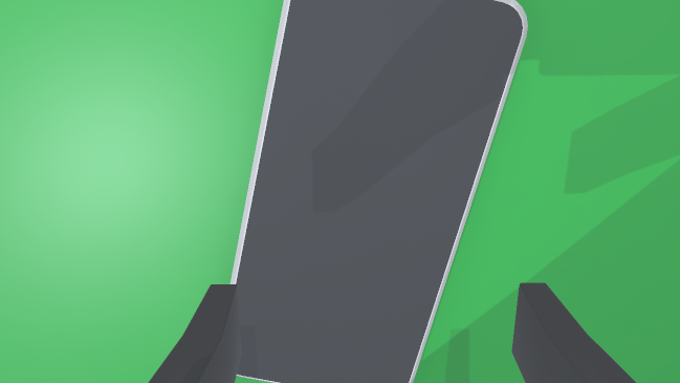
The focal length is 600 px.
[request] Is pixel [417, 303] on the left or right of the gripper as seen in the photo?
[reply] right
[request] Is pixel [90, 294] on the left or right of the gripper as seen in the photo?
[reply] left
[request] I need to point straight at the phone. How much left/right, how much up/down, in inches?
[reply] 0.0 inches left; 0.8 inches up
[request] Along the gripper's pointing direction, how far is the fingertip plane from the phone, in inches?
[reply] 2.0 inches
[request] How far forward along the tool axis does pixel [90, 294] sit relative to the gripper's fingertips, in inches?
[reply] 2.3 inches
[request] What forward advance puts the fingertips level with pixel [417, 303], in inches?
[reply] 2.0 inches
